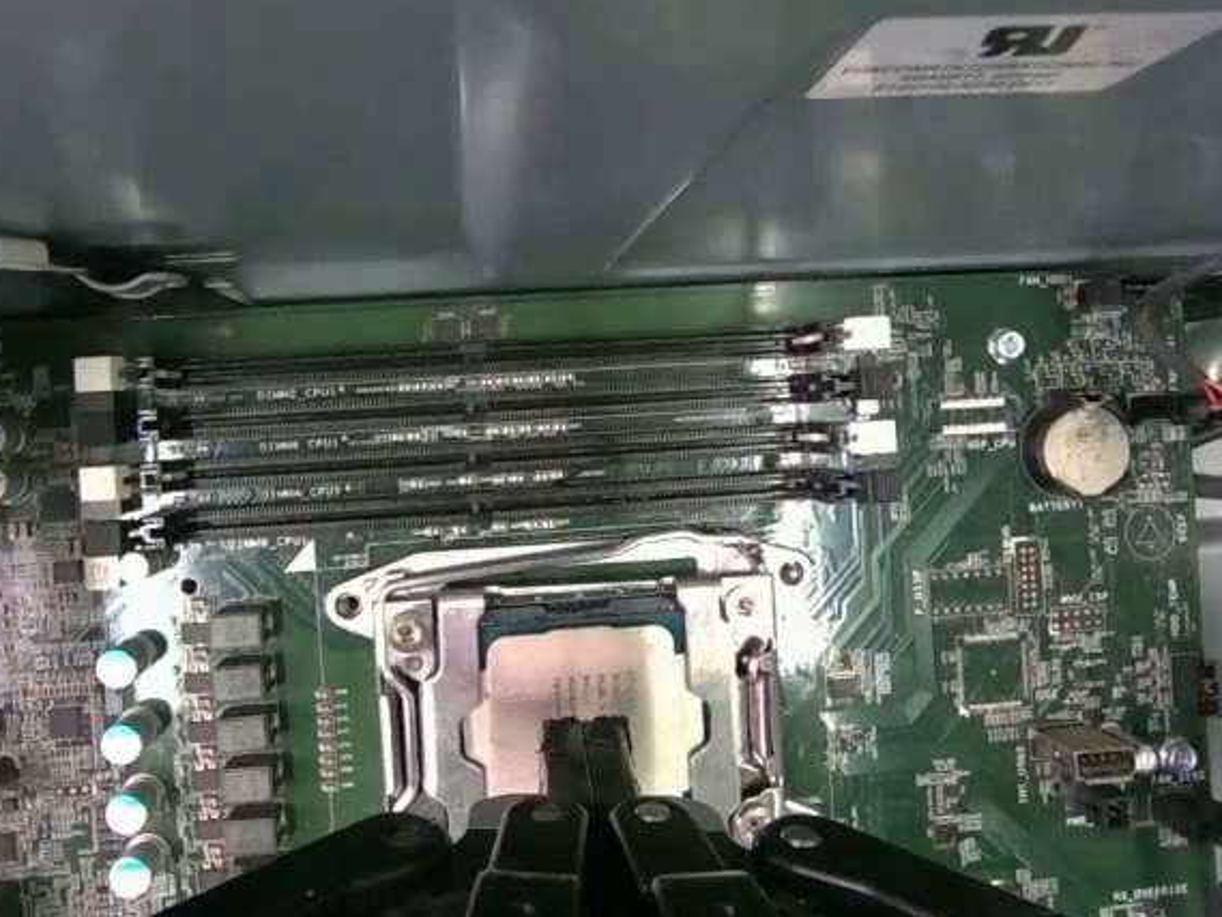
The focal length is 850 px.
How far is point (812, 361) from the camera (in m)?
0.180
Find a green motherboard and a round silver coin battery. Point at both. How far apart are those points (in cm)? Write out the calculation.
Green motherboard: pixel (965, 626), depth ≈ 18.9 cm
Round silver coin battery: pixel (1077, 447), depth ≈ 18.4 cm
Gap in the image plane ≈ 4.6 cm
Depth gap = 18.9 − 18.4 = 0.5 cm
Total distance = √(gap in the image plane² + depth gap²) = √(4.6² + 0.5²) = 4.6 cm
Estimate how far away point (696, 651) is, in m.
0.177
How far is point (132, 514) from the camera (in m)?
0.161
